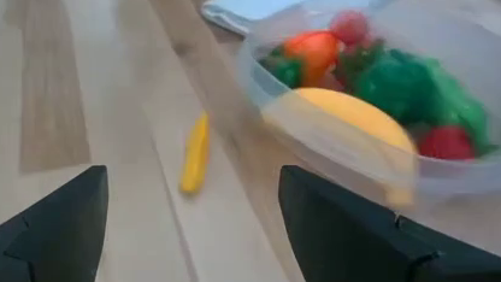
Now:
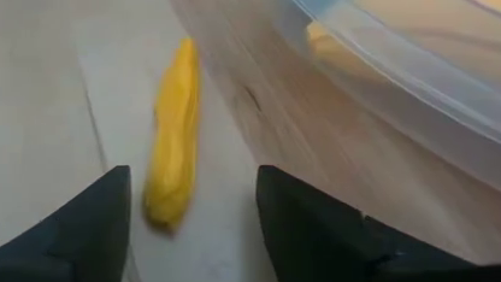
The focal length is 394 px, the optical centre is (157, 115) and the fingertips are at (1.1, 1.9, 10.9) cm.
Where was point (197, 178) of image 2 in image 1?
[205, 179]
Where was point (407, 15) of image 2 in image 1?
[296, 107]
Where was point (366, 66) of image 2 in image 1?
[285, 130]
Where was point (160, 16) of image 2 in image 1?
[190, 101]
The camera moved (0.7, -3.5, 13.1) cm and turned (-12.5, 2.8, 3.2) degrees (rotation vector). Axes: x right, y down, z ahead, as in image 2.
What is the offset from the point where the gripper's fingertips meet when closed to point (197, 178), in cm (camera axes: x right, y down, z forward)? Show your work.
Match in image 1: (205, 179)
Lens distortion: small
With the camera's turn undone = (205, 179) rotated by (12.5, -2.8, -3.2) degrees = (186, 90)
Shift in y = 90 − 178 = -88 px
Pixels from centre = 90 − 115 = -25 px
Depth = (focal length × move down − pixels from centre × move ahead) ÷ shift = (394 × (-3.5) − (-25) × 13.1) ÷ (-88) = (-1379 − (-327.5)) ÷ (-88) = -1051.5 ÷ (-88) = 11.9 cm
Right of the camera = (x − centre x) × depth ÷ focal length = (197 − 157) × 11.9 ÷ 394 = 1.2 cm
Down from the camera = (y − centre y) × depth ÷ focal length = (178 − 115) × 11.9 ÷ 394 = 1.9 cm
Offset = (right, down, depth) − fingertips = (1.2, 1.9, 11.9) − (1.1, 1.9, 10.9) = (0.1, 0.0, 1.0) cm
Between the fingers? maybe
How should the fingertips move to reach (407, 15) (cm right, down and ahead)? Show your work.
Match in image 1: (296, 107)
Lens distortion: small
With the camera's turn undone = (296, 107) rotated by (12.5, -2.8, -3.2) degrees = (275, 13)
Shift in x = 275 − 407 = -132 px
Pixels from centre = 275 − 157 = 118 px
Depth = (focal length × move right − pixels from centre × move ahead) ÷ shift = (394 × 0.7 − 118 × 13.1) ÷ (-132) = (275.8 − 1545.8) ÷ (-132) = -1270 ÷ (-132) = 9.6 cm
Right of the camera = (x − centre x) × depth ÷ focal length = (407 − 157) × 9.6 ÷ 394 = 6.1 cm
Down from the camera = (y − centre y) × depth ÷ focal length = (15 − 115) × 9.6 ÷ 394 = -2.4 cm
Offset = (right, down, depth) − fingertips = (6.1, -2.4, 9.6) − (1.1, 1.9, 10.9) = (5.0, -4.3, -1.3) cm
Between the fingers? no
